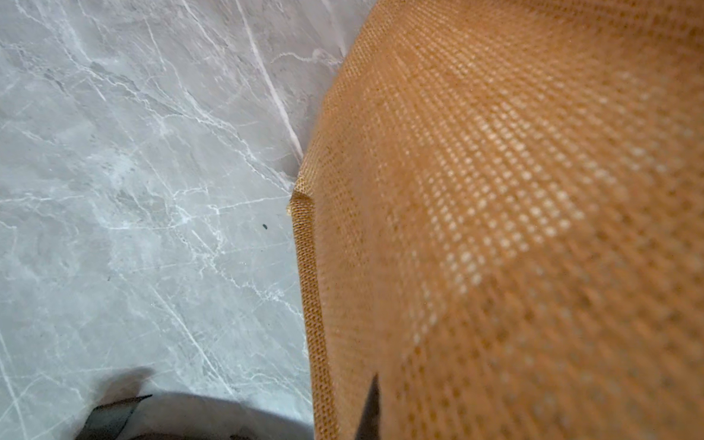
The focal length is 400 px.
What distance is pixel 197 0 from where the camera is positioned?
30.8 cm

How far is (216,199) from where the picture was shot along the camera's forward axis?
0.307m

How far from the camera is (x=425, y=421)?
0.078m

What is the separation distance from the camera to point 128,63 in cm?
29.5

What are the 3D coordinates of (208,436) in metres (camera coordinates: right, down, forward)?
(-0.093, 0.134, 0.303)

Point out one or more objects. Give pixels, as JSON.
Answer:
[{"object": "canvas bag", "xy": [612, 216]}]

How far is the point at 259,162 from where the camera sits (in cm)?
31.5

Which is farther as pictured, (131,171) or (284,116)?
(284,116)

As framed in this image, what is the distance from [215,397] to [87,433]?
70 millimetres

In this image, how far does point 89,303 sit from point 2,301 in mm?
44

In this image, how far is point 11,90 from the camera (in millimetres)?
278

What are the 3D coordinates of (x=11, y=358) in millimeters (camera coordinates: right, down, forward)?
(-200, 74, 277)

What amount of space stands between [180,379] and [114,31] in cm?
23.1

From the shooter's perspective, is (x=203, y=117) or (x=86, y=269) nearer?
(x=86, y=269)

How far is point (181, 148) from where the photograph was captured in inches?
11.89

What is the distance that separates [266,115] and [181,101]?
2.34 inches

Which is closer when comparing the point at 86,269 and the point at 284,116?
the point at 86,269

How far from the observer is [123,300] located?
29.1 cm
